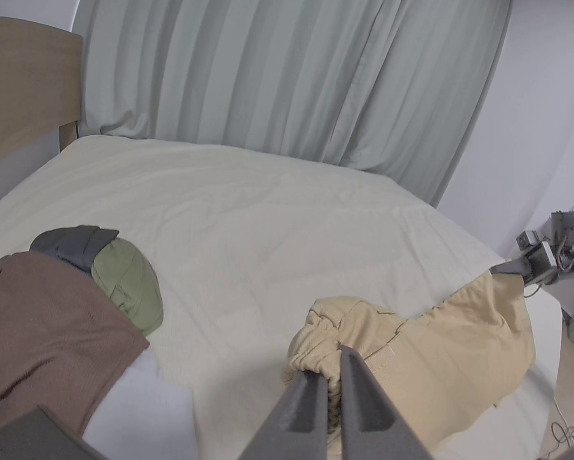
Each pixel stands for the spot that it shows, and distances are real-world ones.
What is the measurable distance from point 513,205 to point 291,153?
1.937 meters

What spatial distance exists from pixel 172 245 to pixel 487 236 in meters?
2.269

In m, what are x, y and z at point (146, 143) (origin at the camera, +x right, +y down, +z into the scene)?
(-0.640, -0.380, 0.856)

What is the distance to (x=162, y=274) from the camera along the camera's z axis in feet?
1.021

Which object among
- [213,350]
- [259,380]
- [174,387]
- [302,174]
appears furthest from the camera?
[302,174]

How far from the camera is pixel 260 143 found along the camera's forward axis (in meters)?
1.165

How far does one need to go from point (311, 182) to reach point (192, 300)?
68.5 cm

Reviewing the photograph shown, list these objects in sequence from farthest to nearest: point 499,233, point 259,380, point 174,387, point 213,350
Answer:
point 499,233
point 213,350
point 259,380
point 174,387

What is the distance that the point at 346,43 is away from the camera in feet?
3.084

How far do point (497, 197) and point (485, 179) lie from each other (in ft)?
0.664

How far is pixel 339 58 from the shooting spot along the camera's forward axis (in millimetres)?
989

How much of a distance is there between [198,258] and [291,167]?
746 mm

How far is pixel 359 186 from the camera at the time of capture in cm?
101.3

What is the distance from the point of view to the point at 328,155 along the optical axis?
4.339 feet

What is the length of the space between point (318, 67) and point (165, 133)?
0.856 metres

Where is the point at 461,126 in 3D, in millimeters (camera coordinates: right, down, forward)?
(1478, -950, 1376)

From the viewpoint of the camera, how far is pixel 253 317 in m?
0.286

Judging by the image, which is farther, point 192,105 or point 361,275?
point 192,105

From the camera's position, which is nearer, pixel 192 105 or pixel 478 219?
pixel 192 105

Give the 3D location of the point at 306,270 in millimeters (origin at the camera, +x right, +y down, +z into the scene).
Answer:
(35, 74, 390)

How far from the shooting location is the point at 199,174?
26.62 inches

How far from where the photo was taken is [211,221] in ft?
1.503
